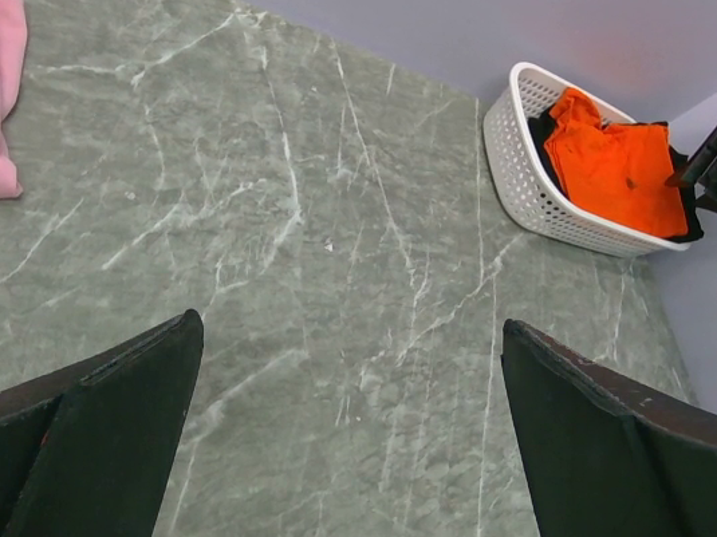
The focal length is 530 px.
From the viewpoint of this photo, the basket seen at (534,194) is 618 millimeters away.
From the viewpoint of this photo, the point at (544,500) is 112 millimeters away.
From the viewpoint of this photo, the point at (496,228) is 650 millimeters away.
